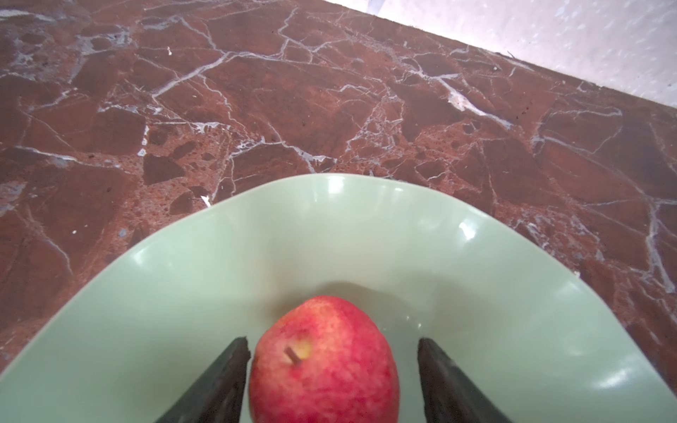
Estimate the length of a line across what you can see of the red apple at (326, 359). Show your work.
Actual size ≈ 5.2 cm
Endpoints: (253, 359), (393, 359)
Apparent size = 393 - 253 = 140 px
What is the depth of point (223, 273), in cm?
9.9
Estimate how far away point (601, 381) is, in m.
0.089
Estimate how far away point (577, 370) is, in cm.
9.2
